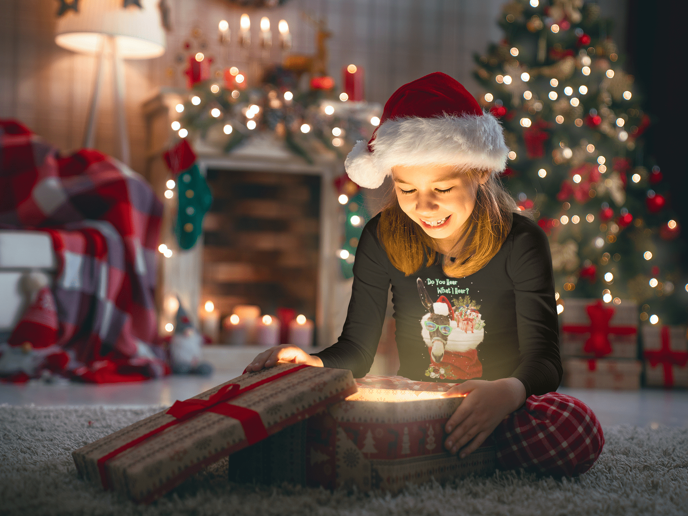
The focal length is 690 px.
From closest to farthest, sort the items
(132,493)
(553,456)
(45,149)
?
(132,493), (553,456), (45,149)

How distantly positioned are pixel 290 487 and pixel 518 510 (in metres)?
0.29

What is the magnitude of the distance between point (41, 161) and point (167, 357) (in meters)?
0.90

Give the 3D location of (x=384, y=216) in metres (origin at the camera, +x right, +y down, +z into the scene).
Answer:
(0.07, -0.07, 1.22)

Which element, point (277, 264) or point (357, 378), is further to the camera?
point (277, 264)

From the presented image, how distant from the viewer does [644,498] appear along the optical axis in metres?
0.91

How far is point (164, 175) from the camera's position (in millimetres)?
2889

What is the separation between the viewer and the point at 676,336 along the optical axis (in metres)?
2.50

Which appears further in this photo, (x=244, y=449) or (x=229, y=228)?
(x=229, y=228)

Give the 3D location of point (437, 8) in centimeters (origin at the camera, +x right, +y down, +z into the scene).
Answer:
(48, -130, 361)

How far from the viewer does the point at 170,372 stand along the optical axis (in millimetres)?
2432

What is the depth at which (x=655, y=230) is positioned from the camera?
295 cm

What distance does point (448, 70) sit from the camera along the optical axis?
11.9 feet

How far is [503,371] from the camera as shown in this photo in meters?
1.12

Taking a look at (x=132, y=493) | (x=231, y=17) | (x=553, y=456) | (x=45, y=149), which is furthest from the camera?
(x=231, y=17)

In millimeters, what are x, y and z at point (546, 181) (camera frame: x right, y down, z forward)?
(829, -314, 2837)

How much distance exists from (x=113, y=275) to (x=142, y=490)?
174cm

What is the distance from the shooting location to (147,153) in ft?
10.4

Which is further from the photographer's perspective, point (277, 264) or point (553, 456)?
point (277, 264)

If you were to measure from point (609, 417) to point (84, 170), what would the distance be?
2.05 meters

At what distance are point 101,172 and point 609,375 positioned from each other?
1989mm

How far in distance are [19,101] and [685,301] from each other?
9.89 feet

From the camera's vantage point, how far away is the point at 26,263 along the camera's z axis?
86.9 inches
